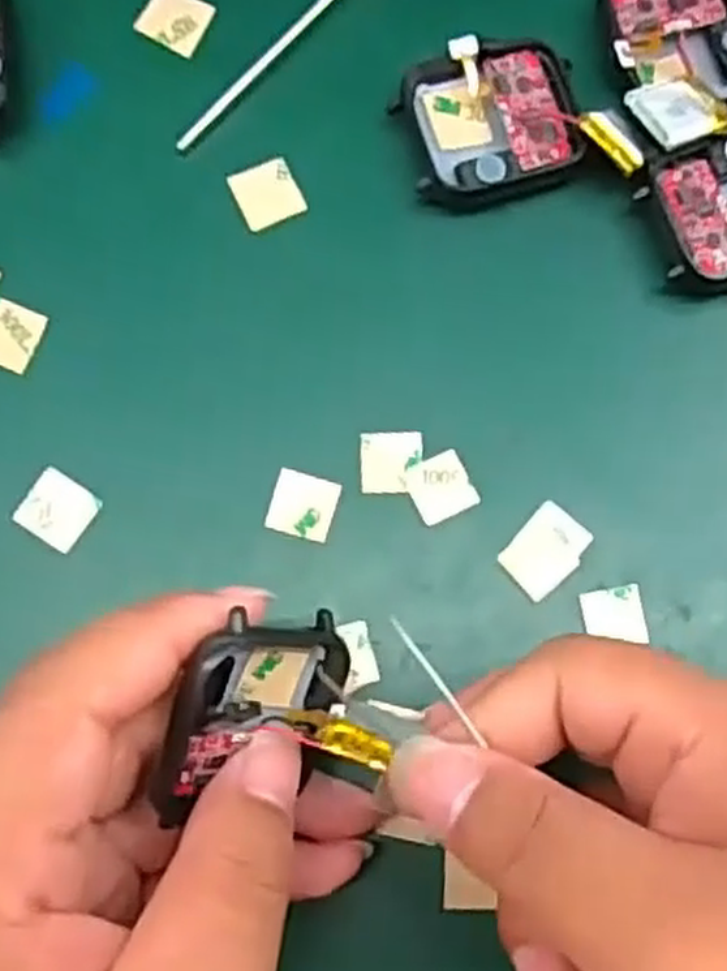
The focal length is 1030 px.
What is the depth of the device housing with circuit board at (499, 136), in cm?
26.4
